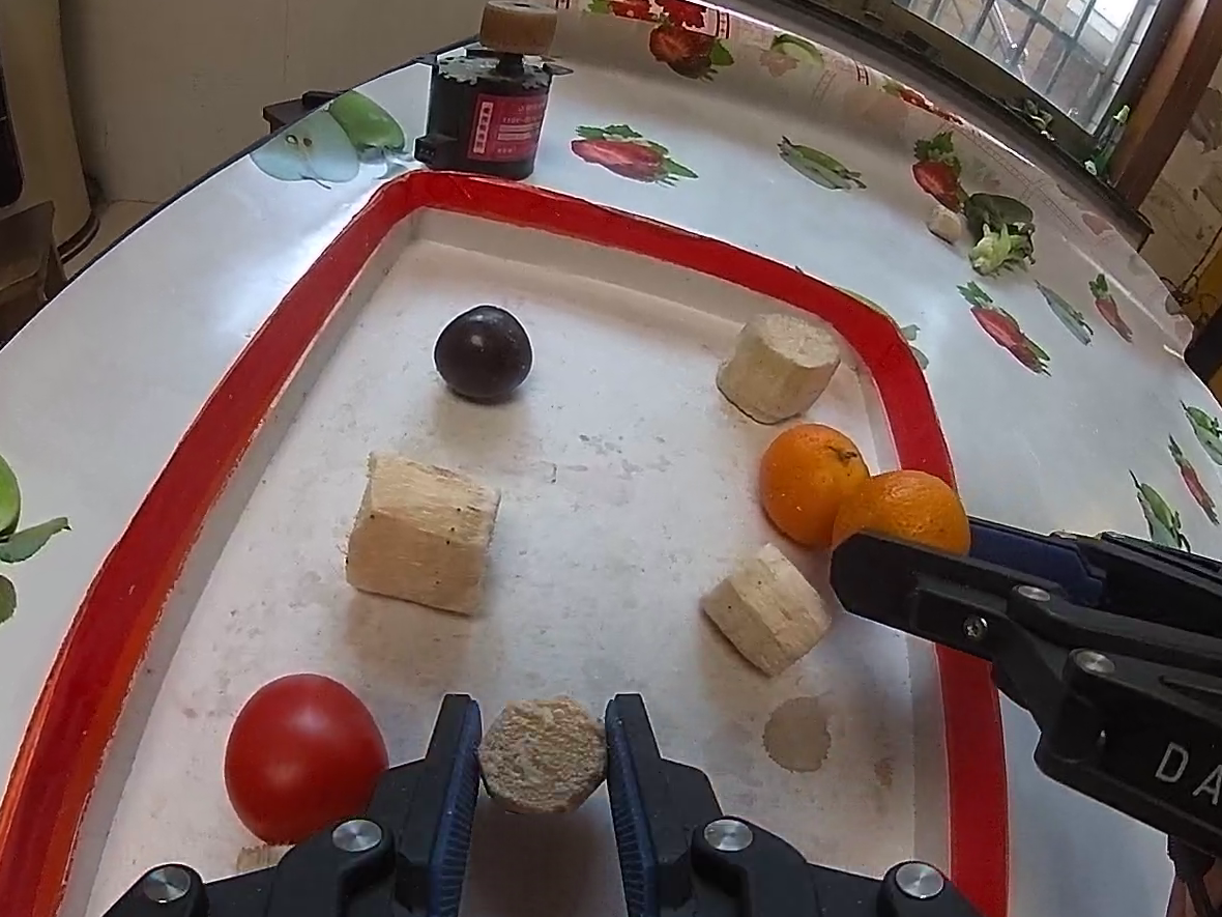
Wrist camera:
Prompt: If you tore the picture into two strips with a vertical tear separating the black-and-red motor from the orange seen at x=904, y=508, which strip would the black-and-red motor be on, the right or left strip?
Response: left

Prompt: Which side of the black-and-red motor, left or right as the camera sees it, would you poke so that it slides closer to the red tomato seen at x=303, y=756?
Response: right

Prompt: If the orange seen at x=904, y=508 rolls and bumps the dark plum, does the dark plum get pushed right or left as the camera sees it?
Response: left

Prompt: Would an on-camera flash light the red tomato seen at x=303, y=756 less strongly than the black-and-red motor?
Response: no

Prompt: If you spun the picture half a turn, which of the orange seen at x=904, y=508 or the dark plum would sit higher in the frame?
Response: the orange

